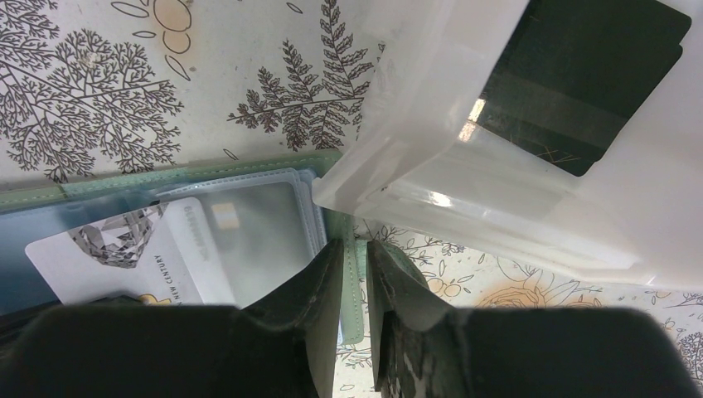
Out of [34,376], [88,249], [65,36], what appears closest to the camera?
[34,376]

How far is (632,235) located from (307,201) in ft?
0.51

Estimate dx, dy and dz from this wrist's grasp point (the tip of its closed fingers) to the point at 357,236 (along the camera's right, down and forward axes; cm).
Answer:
(0.2, -0.4, 0.4)

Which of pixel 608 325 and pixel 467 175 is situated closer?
pixel 608 325

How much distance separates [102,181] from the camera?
0.13 metres

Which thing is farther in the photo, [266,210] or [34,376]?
[266,210]

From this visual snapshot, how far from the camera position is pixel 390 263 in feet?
0.37

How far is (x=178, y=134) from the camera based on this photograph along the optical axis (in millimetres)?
126

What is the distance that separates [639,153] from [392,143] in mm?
106

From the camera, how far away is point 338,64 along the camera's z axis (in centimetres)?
12.0

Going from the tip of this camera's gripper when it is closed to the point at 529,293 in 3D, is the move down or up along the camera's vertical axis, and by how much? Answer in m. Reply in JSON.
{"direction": "down", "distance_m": 0.028}

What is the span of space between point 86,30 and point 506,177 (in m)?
0.15

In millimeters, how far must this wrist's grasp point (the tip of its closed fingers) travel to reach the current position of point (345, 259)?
10

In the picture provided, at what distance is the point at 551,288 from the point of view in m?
0.18

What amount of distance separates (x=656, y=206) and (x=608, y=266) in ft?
0.12

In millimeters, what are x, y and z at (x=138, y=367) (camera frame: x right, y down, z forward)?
(-18, 14, 30)

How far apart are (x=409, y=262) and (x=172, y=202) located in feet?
0.30

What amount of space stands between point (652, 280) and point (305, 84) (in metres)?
0.20

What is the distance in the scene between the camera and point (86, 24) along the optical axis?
10.7cm

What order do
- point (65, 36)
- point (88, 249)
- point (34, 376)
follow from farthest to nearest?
point (88, 249), point (65, 36), point (34, 376)

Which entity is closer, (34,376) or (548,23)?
(34,376)

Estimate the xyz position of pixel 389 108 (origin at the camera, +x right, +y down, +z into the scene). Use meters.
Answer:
(0.011, -0.032, 0.120)

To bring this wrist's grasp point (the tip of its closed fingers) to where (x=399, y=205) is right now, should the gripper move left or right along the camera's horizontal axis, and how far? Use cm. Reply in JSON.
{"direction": "right", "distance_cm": 1.8}

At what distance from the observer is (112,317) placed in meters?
0.03

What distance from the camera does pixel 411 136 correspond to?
0.397 ft

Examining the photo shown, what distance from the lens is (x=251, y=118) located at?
0.13 metres

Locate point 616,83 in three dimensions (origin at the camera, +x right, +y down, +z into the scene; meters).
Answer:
(0.094, -0.043, 0.127)
